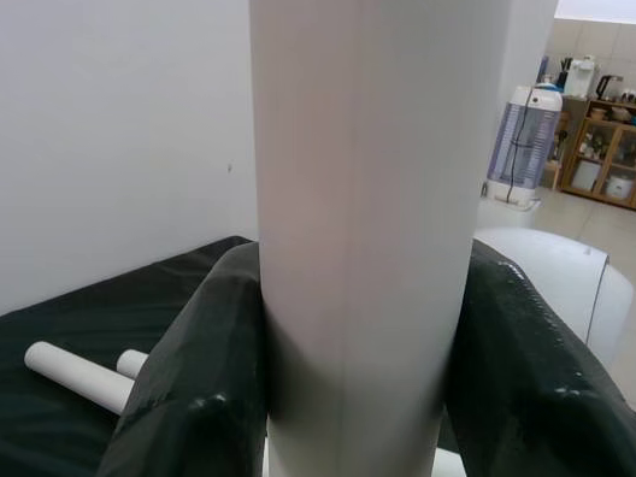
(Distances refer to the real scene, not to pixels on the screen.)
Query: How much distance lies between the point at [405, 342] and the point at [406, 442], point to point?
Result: 1.9 cm
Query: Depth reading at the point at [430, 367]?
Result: 6.9 cm
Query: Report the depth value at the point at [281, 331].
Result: 6.9 cm
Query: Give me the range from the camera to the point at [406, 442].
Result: 7.4 cm
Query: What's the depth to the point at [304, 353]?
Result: 6.7 cm
